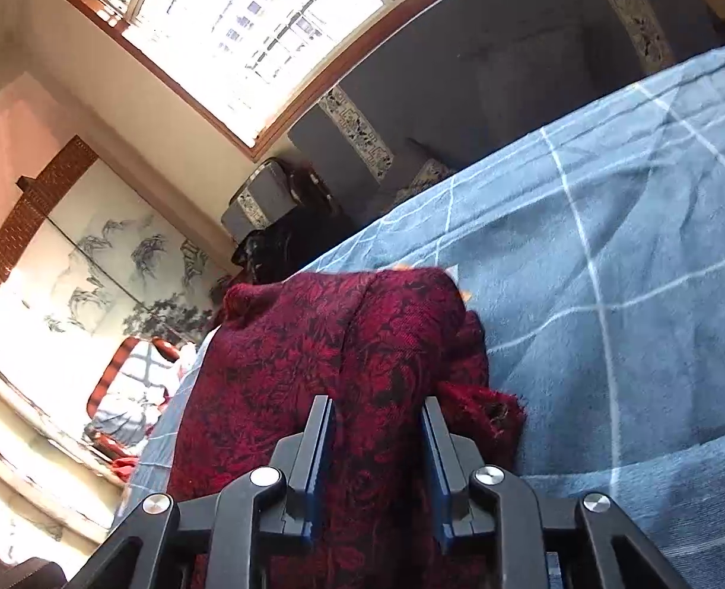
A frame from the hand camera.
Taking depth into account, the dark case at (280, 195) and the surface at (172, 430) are 1.23 metres apart.
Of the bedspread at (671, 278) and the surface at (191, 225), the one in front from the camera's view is the bedspread at (671, 278).
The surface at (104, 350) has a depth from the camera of 1.78 metres.
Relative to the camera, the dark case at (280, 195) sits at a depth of 1.60 metres.
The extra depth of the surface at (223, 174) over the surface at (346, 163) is 0.51 metres.
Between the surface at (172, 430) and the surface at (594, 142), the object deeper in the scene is the surface at (172, 430).
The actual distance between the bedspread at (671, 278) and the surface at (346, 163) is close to 1.34 metres.
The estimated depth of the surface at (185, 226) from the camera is 2.11 metres.
